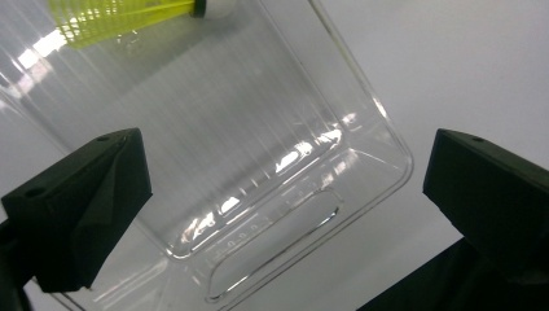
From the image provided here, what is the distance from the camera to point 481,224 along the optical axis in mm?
74

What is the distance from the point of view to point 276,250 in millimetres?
212

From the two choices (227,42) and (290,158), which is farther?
(290,158)

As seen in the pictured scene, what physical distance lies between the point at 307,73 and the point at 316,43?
1.9cm

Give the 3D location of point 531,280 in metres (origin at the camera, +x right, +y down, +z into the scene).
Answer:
(0.058, 0.028, 0.063)

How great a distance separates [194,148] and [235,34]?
0.08 m

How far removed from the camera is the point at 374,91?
19.1 centimetres

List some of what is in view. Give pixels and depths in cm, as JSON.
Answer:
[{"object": "yellow shuttlecock", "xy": [123, 20], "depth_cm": 12.7}]

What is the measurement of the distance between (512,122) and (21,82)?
33.0cm

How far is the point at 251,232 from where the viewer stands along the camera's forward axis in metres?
0.21

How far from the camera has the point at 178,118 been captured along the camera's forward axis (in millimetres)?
178

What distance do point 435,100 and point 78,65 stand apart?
0.762 feet

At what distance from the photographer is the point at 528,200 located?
6.0 cm

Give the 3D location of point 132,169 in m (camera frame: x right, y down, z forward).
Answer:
(-0.042, 0.004, 0.083)

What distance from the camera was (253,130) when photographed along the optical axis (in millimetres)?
187

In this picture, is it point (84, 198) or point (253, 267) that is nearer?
point (84, 198)

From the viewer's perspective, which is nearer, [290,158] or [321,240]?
[290,158]

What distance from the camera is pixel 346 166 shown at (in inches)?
7.96
